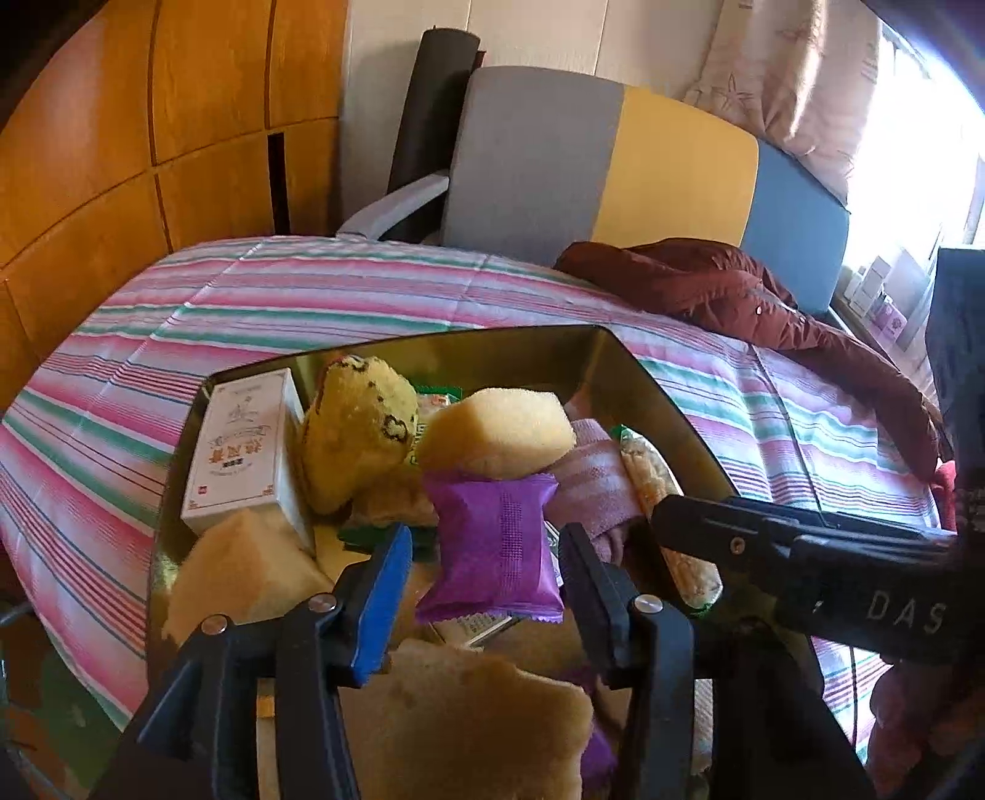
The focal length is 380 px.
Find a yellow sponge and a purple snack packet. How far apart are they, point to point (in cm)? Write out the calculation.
Yellow sponge: at (498, 437), depth ~ 14.4 cm
Purple snack packet: at (492, 547), depth ~ 12.9 cm
Offset across the image ~ 3.9 cm
Depth offset = 14.4 - 12.9 = 1.5 cm
Straight-line distance = sqrt(offset across the image**2 + depth offset**2) = sqrt(3.9**2 + 1.5**2) = 4.2 cm
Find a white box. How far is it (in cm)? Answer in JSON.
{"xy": [241, 455], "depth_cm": 14.9}
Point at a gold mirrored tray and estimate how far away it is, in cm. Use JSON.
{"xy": [647, 382], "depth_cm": 21.9}
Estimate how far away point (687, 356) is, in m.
0.337
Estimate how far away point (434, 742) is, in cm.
7.4
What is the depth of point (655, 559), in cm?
17.0
